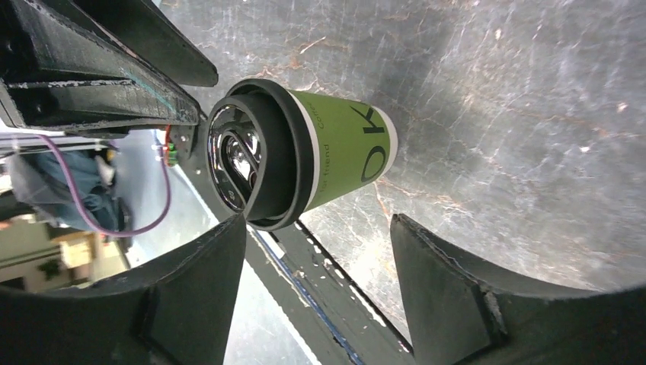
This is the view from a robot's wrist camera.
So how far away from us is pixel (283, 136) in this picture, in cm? 16.4 centimetres
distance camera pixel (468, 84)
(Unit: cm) 20.7 centimetres
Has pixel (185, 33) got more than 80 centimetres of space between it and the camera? no
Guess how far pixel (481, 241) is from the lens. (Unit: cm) 21.7 centimetres
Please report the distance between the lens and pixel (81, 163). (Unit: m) 0.770 metres
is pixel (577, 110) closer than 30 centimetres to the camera yes
